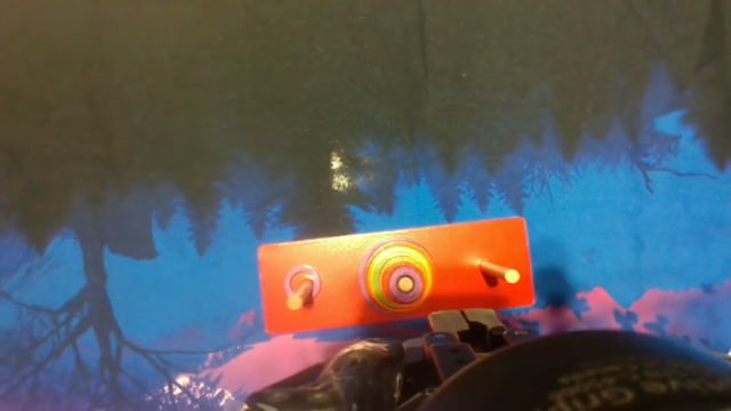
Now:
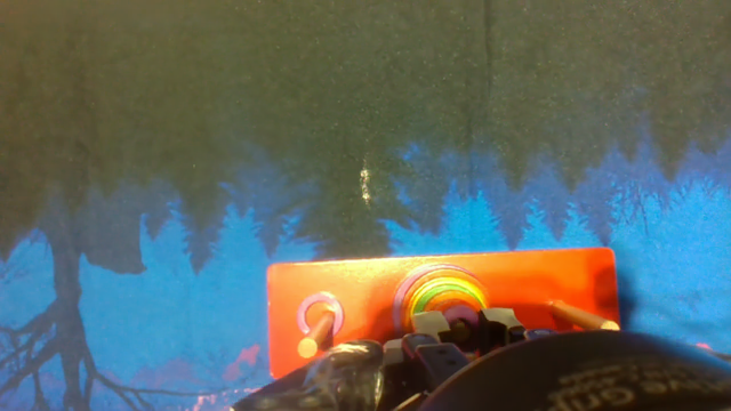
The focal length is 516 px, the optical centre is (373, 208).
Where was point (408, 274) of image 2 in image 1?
[369, 247]
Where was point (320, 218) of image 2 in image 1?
[297, 206]
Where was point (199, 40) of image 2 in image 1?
[190, 67]
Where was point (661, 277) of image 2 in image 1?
[565, 238]
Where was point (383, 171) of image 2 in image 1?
[346, 166]
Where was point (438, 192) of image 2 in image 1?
[390, 181]
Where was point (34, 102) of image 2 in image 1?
[56, 124]
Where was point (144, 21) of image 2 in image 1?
[143, 53]
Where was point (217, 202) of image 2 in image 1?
[214, 198]
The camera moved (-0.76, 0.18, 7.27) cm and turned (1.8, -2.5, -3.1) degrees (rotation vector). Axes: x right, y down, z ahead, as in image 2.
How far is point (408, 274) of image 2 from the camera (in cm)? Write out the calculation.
Match in image 1: (369, 247)
Lens distortion: small
Corrected for the turn = (369, 247) rotated by (-1.8, 2.5, 3.1) degrees = (389, 264)
Shift in x = 389 - 408 = -19 px
Pixels from centre = 389 - 373 = 16 px
Depth = (focal length * move right - pixels from centre * move ahead) / shift = (516 * (-0.76) - 16 * 7.27) / (-19) = (-392.16 - 116.32) / (-19) = -508.48 / (-19) = 26.8 cm
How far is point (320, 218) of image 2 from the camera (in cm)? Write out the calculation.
Match in image 1: (297, 206)
Lens distortion: small
Corrected for the turn = (297, 206) rotated by (-1.8, 2.5, 3.1) degrees = (320, 219)
Shift in y = 219 - 218 = 1 px, too small to triangulate
Depth ≈ 27.9 cm
